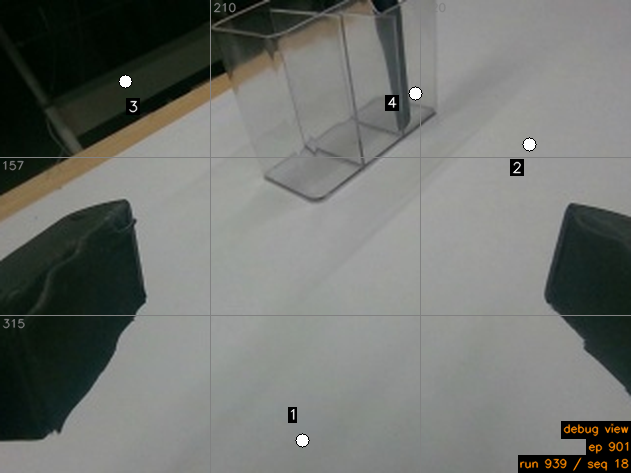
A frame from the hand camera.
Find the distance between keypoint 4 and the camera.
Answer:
28.3 centimeters
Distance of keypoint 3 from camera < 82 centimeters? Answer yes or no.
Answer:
No
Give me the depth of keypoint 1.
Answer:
15.7 centimeters
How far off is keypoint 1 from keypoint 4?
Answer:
22.3 centimeters
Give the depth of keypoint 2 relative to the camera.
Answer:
26.3 centimeters
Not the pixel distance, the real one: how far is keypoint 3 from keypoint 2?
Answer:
167.1 centimeters
